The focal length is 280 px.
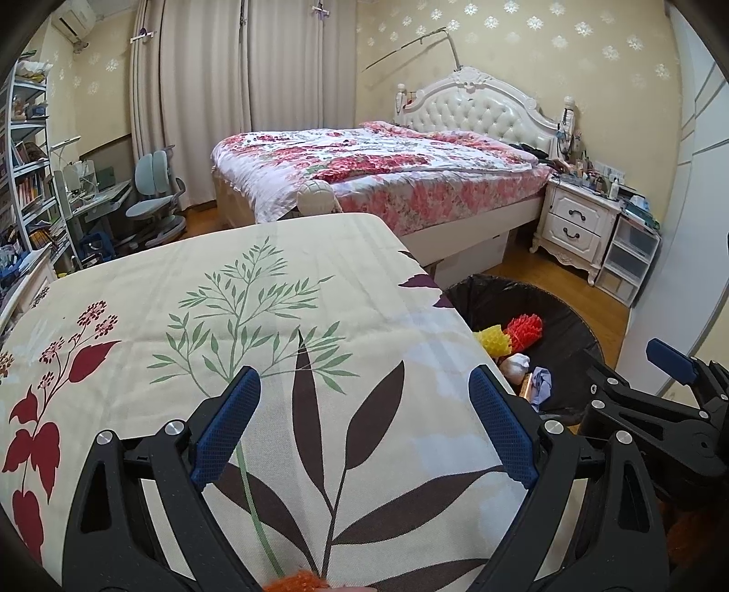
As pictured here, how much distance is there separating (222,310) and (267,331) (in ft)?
0.199

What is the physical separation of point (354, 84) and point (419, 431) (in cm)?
355.9

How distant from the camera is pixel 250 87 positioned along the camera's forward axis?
2033 millimetres

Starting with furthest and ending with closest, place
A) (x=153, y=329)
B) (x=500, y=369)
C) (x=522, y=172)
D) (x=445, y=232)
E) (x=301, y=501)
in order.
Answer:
(x=522, y=172) → (x=445, y=232) → (x=500, y=369) → (x=153, y=329) → (x=301, y=501)

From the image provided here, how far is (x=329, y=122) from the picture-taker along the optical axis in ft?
8.981

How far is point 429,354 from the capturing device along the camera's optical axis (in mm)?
217

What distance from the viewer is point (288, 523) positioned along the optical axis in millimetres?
109

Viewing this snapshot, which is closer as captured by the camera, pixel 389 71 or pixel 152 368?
pixel 152 368

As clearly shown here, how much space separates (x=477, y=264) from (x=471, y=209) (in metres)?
0.418

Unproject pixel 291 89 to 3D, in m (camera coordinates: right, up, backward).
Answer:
(-0.771, 2.124, -2.279)

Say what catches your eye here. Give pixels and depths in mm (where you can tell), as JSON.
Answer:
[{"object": "chair", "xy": [154, 196], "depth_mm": 1839}, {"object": "orange foam net", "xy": [295, 583]}, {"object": "leaf-print tablecloth", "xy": [227, 319], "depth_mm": 238}]

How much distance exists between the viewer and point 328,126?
275.4cm

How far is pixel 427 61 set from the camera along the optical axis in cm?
205.6

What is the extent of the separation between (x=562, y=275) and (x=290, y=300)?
180.2 centimetres

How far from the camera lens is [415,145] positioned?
4.401ft

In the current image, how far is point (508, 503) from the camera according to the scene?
116 mm

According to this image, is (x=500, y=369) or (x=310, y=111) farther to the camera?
(x=310, y=111)

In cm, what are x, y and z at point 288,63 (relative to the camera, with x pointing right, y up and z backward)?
(-78.9, 235.9, -208.2)
